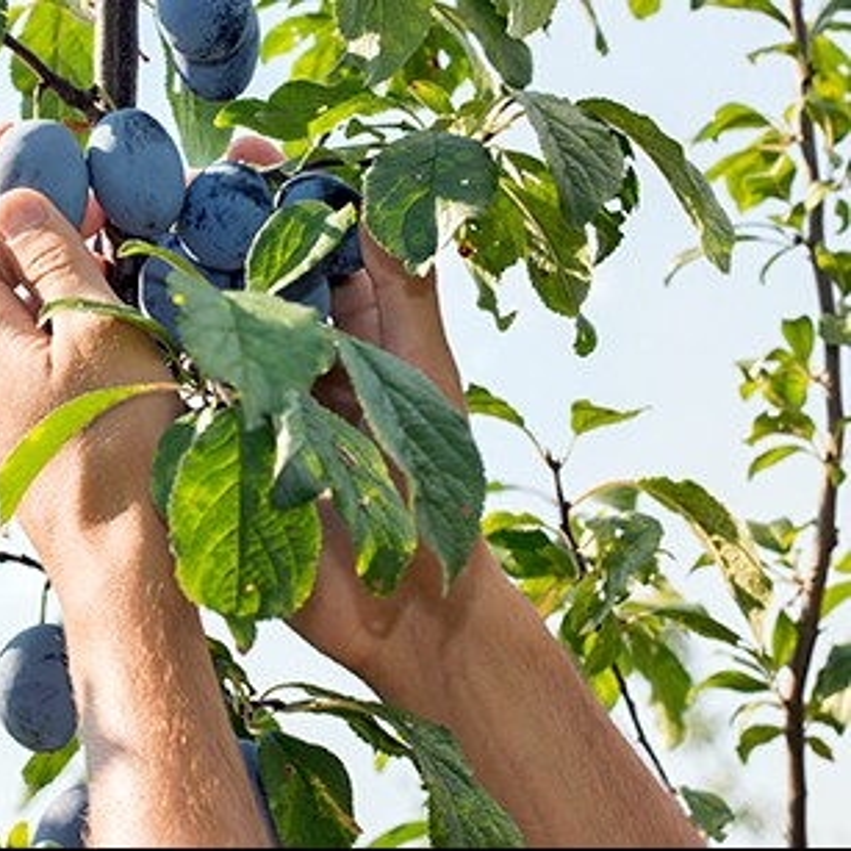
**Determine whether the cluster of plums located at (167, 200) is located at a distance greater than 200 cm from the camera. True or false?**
false

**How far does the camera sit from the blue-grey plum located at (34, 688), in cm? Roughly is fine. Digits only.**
109

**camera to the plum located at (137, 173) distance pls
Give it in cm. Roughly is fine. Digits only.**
100

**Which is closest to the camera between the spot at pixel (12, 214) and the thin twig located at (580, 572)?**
spot at pixel (12, 214)

